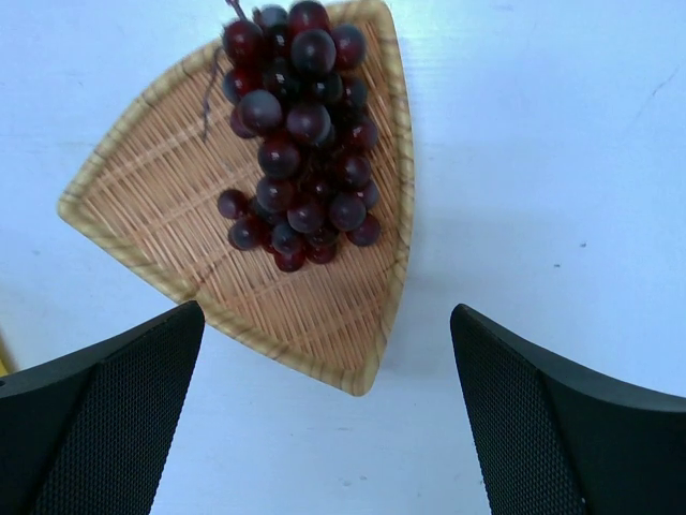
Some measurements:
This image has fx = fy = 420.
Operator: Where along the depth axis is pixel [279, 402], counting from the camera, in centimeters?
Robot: 33.7 centimeters
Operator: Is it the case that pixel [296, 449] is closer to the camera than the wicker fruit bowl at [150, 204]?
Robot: no
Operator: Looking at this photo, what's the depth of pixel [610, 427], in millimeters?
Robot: 61 millimeters
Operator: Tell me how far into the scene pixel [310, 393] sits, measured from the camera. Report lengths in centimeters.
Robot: 33.3 centimeters
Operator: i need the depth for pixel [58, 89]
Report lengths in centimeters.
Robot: 27.1 centimeters
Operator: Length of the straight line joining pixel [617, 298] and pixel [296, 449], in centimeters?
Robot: 27.5 centimeters
